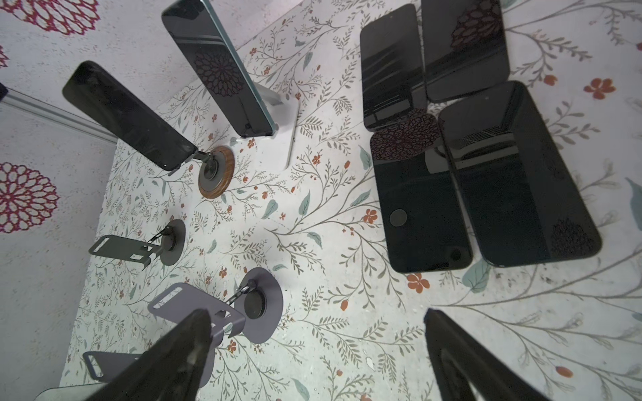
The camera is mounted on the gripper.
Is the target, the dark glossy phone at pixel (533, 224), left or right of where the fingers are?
Hmm, right.

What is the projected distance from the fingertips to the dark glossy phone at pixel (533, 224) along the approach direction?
8.3 centimeters more.

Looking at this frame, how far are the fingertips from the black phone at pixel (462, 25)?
The gap is 30.4 centimeters.

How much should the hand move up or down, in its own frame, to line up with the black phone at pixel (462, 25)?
Move 13.1 centimeters up.

